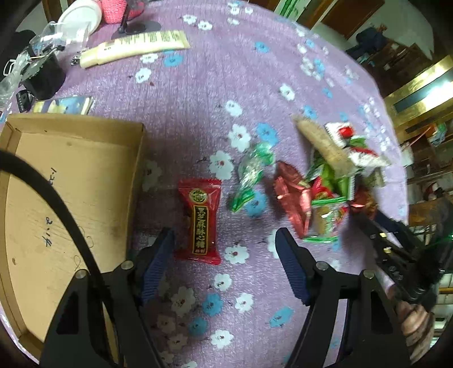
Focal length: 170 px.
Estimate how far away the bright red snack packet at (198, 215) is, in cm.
13.1
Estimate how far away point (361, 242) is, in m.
0.179
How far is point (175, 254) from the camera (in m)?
0.123
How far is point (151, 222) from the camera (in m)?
0.124
